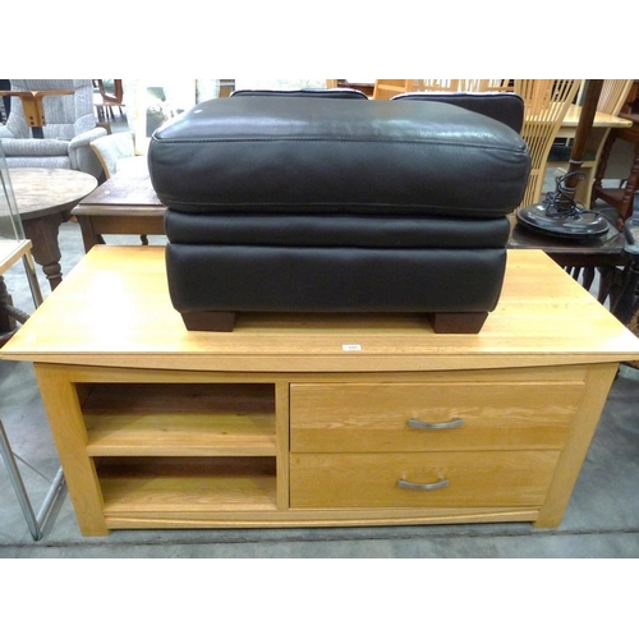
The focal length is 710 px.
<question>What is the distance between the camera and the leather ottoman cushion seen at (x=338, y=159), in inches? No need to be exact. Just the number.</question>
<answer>48</answer>
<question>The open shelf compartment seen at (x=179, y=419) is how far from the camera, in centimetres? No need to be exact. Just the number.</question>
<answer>153</answer>
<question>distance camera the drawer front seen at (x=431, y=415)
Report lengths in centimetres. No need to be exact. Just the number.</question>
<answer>145</answer>
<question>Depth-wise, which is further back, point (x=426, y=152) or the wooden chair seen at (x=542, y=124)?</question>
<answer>wooden chair seen at (x=542, y=124)</answer>
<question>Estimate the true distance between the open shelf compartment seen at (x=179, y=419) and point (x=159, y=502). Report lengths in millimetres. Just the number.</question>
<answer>206</answer>
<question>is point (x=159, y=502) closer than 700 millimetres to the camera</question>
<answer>no</answer>
